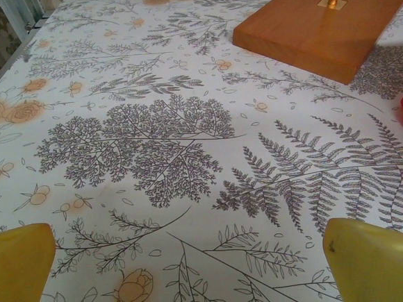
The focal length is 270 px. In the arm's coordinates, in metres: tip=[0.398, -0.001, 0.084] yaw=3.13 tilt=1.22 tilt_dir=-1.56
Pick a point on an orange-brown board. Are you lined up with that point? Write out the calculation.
Orange-brown board: pixel (320, 17)
Spot straight below the gripper: (197, 288)
Offset right in the image ~ 0.140 m
Offset up in the image ~ 0.243 m
Image right, in the arm's axes = (cos(yaw), sin(yaw)) = (cos(3.13), sin(3.13)) = (-1.000, 0.012)
Image up, in the arm's axes = (-sin(yaw), cos(yaw)) = (-0.012, -1.000)
Move = offset right * image right + offset up * image up = 0.140 * (-1.000, 0.012) + 0.243 * (-0.012, -1.000) = (-0.143, -0.241) m
New position = tip + move = (0.398, -0.001) + (-0.143, -0.241) = (0.255, -0.242) m
Distance to move = sqrt((-0.143)**2 + (-0.241)**2) = 0.280 m
Lined up (within 0.02 m)? 0.280 >= 0.02, so no
